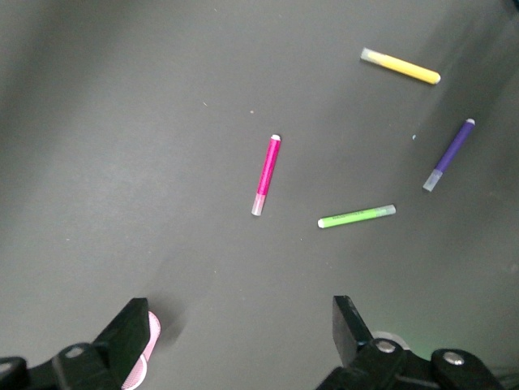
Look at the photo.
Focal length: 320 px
Operator: In the gripper's camera frame: up or down to point at the pink marker at <274, 144>?
Robot: Up
Operator: lateral offset of the pink marker at <274, 144> from the end effector's fingertips.
Robot: Right by 3.0 cm
Operator: How far is the pink marker at <274, 144> in front of your fingers, counting only the gripper's forward direction?
Robot: 35.1 cm
